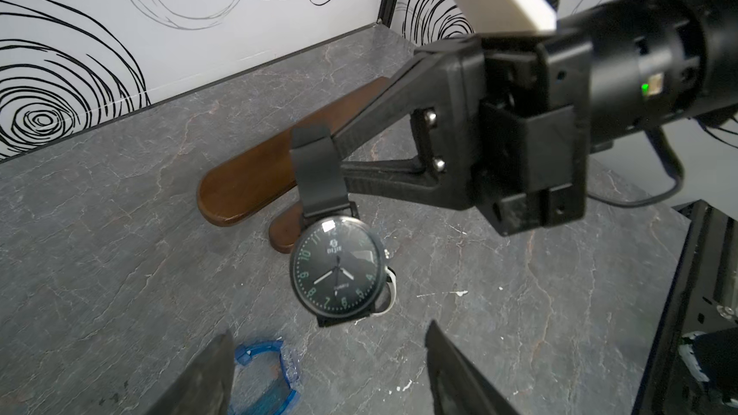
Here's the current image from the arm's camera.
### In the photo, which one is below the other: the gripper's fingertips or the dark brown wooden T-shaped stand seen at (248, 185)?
the gripper's fingertips

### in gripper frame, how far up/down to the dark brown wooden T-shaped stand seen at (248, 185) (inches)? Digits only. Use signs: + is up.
-0.8

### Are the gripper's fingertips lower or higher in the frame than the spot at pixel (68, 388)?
higher

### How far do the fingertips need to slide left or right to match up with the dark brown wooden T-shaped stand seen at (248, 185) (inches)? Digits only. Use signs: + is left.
2.6

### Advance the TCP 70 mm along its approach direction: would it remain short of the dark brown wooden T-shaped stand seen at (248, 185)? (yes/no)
yes

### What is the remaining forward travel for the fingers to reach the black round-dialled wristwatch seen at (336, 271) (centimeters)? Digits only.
2.3

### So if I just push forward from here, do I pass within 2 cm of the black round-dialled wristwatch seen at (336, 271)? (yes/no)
yes

